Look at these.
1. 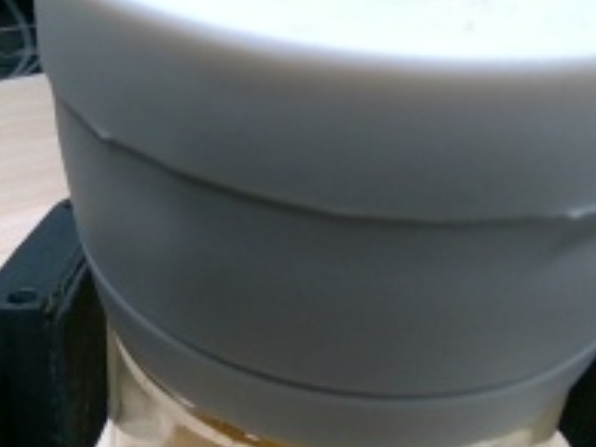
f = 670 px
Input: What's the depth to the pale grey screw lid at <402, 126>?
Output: 1.7 in.
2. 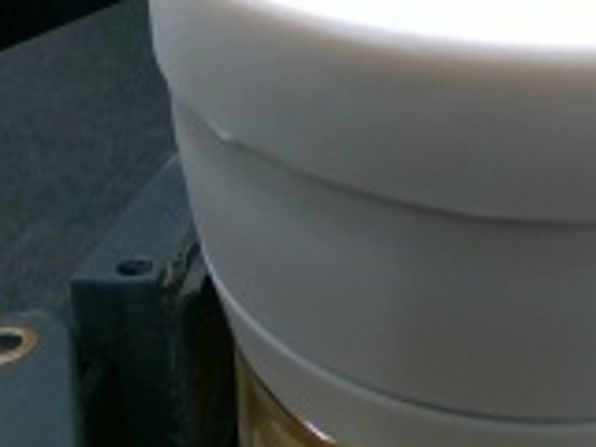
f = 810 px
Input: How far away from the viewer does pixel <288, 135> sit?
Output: 2.0 in.
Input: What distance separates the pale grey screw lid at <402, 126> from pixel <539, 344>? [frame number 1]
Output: 1.1 in.
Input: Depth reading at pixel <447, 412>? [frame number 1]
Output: 2.4 in.
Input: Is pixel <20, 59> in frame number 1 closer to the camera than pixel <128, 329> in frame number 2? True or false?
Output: False.
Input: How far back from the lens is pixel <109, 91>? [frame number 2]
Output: 10.2 in.
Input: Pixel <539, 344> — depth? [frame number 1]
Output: 2.4 in.
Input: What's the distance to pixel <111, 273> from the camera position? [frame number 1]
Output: 2.4 in.
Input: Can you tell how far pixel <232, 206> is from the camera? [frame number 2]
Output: 2.4 in.
